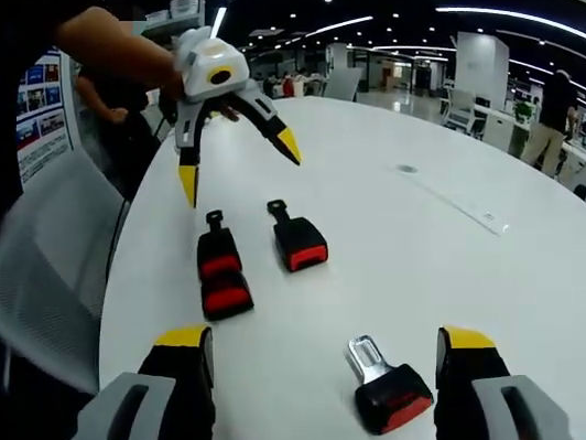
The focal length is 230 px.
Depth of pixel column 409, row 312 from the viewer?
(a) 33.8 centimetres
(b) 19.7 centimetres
b
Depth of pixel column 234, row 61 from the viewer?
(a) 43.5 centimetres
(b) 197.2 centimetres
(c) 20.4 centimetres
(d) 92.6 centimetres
c
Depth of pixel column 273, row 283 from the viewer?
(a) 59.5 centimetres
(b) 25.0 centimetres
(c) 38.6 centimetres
b
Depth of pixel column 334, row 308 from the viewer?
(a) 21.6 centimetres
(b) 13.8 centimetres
a
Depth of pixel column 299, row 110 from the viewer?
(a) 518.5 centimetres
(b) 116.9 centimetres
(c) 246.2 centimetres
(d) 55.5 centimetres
b
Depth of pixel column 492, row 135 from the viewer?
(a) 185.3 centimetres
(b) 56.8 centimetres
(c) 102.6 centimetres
a
